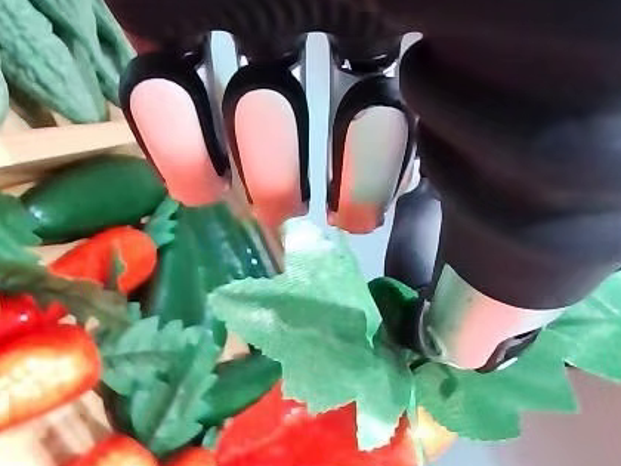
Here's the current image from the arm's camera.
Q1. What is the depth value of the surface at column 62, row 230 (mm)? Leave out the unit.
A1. 273

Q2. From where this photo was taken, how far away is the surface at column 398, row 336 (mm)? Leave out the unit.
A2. 116

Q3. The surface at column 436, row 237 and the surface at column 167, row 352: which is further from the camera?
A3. surface at column 167, row 352

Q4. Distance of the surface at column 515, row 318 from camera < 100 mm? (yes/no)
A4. Yes.

